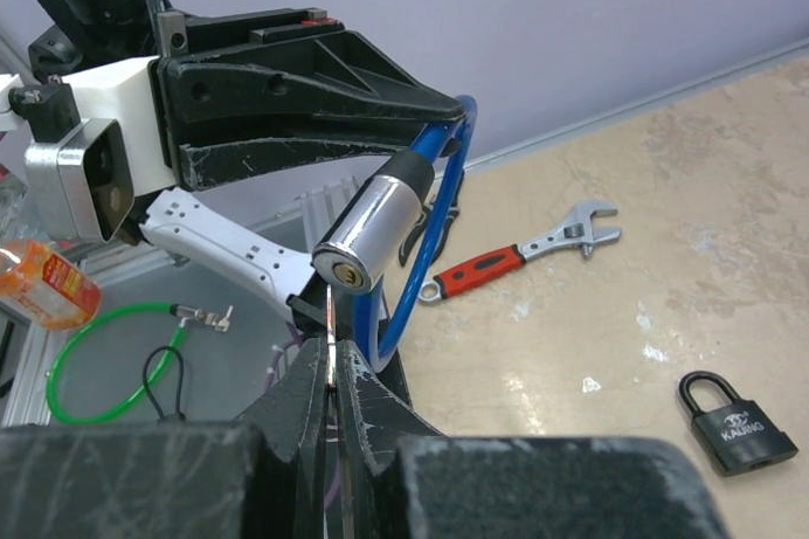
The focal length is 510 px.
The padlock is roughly six centimetres across.
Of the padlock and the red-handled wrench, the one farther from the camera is the red-handled wrench.
